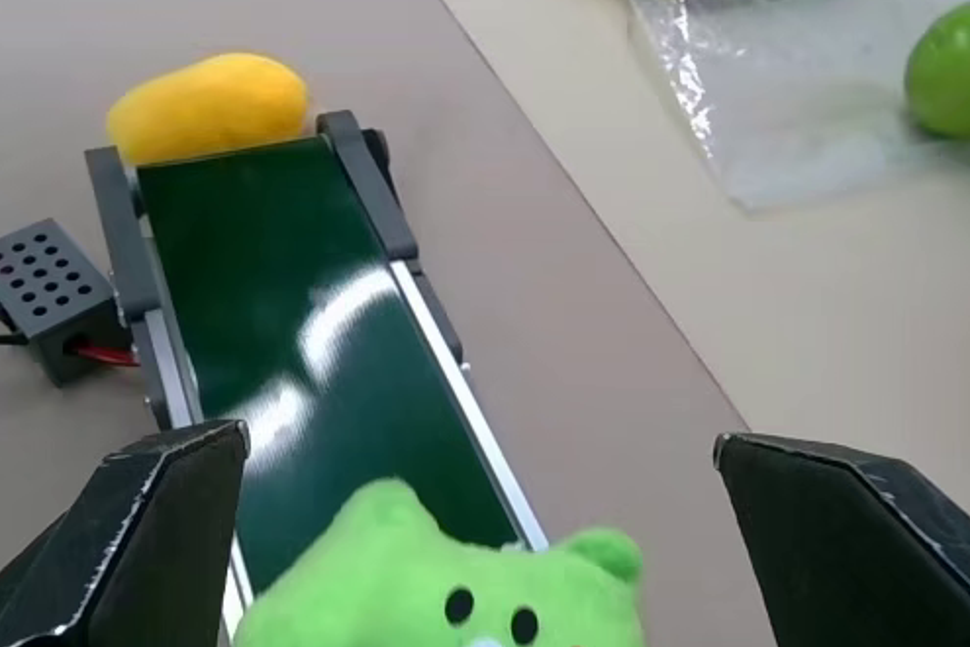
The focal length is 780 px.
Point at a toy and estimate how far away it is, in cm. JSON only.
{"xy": [232, 100], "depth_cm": 37.3}
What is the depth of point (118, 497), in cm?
6.9
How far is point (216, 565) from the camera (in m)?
0.089
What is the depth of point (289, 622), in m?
0.172
